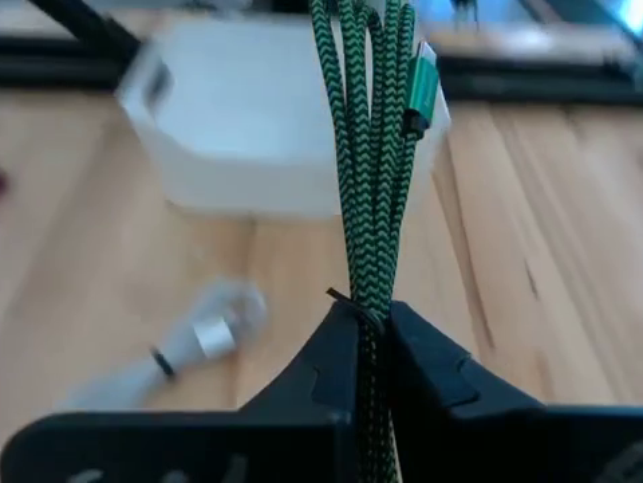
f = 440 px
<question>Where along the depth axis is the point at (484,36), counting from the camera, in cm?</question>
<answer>51.6</answer>
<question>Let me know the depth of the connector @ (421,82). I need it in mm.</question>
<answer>106</answer>
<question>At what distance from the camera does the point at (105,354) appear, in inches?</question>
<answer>9.5</answer>
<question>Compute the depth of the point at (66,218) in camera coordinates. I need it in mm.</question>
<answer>306</answer>
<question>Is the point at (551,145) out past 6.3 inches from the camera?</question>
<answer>Yes</answer>
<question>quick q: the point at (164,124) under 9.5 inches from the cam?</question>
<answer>No</answer>
